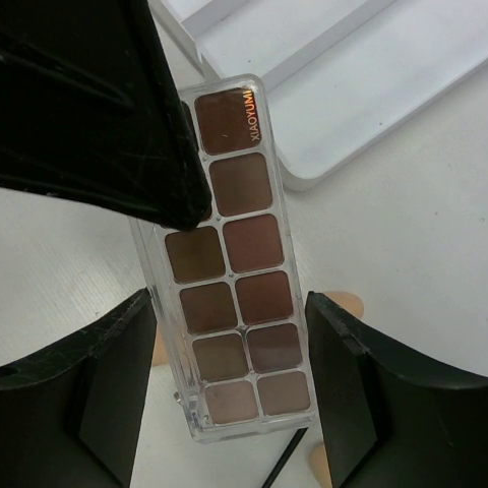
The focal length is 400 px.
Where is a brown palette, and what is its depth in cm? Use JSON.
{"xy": [234, 275], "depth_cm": 14.0}
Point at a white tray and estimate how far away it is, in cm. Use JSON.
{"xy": [386, 71], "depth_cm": 34.5}
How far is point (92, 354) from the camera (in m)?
0.085
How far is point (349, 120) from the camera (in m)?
0.341
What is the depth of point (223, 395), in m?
0.150
